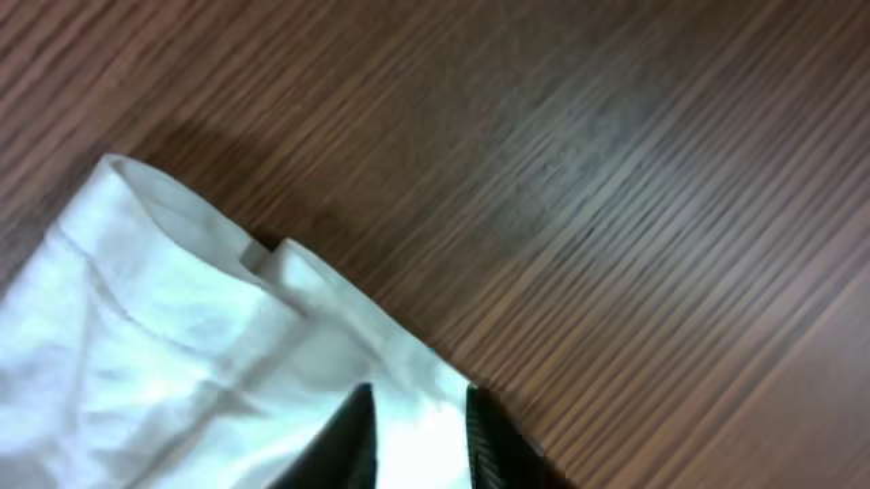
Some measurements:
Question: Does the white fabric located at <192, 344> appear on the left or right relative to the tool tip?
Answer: left

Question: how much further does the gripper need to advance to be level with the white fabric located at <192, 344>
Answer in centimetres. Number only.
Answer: 1.4

